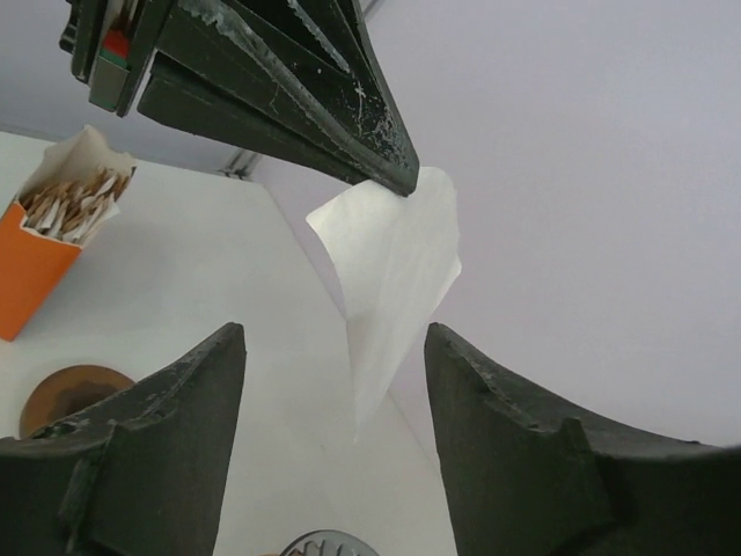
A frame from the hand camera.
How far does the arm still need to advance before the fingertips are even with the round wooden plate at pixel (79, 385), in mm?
101 mm
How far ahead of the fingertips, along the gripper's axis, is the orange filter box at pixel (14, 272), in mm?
149 mm
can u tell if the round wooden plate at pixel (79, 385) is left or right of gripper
left
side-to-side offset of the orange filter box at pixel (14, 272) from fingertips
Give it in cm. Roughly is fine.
left by 24 cm
